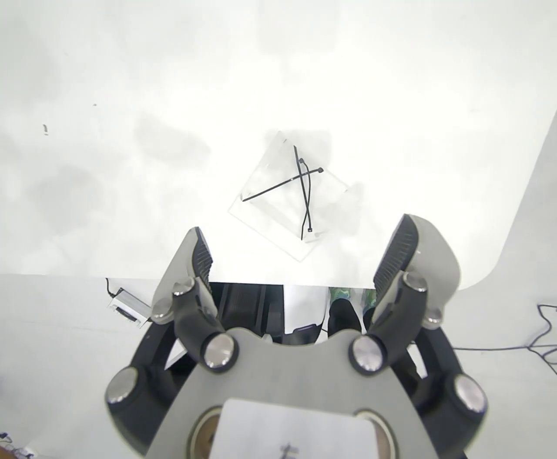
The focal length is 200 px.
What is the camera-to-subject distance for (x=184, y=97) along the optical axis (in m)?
0.197

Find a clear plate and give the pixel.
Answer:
(265, 226)

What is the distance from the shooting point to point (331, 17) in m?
0.162

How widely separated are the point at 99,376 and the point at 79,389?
445 mm

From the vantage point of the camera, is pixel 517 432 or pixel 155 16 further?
pixel 517 432

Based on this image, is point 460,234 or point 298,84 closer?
point 298,84

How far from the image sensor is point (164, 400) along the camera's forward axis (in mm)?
61

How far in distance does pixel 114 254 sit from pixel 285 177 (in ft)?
0.913

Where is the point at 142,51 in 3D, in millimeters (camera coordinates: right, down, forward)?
(-146, -157, 186)

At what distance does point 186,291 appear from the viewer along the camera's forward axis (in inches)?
3.05

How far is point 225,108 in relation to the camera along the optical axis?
0.196m

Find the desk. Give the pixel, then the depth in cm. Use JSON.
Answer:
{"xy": [131, 87], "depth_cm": 19.9}

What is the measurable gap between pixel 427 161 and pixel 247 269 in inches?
9.73

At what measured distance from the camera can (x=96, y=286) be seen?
127.0 centimetres

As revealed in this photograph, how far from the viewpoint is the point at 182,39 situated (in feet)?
0.588

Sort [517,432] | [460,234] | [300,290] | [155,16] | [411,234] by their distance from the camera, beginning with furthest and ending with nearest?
[517,432] > [300,290] > [460,234] > [155,16] > [411,234]

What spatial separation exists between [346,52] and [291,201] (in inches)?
5.74

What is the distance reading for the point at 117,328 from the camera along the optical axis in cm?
140.1

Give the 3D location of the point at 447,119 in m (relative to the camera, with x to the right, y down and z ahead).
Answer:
(0.140, -0.088, 0.178)
